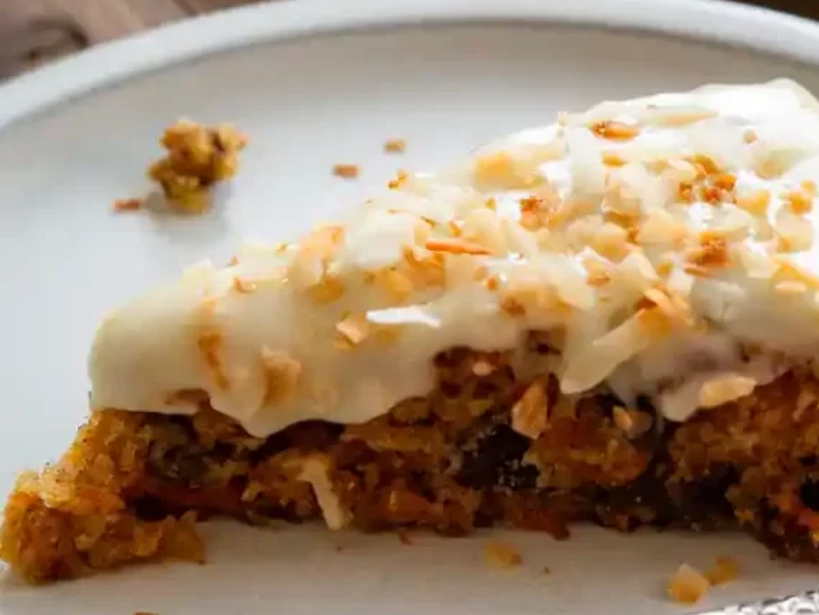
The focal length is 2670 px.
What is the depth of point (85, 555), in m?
0.331
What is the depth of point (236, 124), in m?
0.390
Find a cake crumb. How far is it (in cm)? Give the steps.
Pixel: (195, 162)
Endpoints: (164, 196), (231, 126)
Span in pixels = sqrt((231 - 164)^2 + (196 - 126)^2) = 97 px
Actual span ≈ 1.4 cm
Distance from the camera = focal length * actual span / span in pixels = 2670 * 1.4 / 97 = 38.5 cm
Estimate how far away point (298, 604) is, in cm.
33.0
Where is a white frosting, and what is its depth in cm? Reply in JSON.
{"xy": [573, 264], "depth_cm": 33.2}
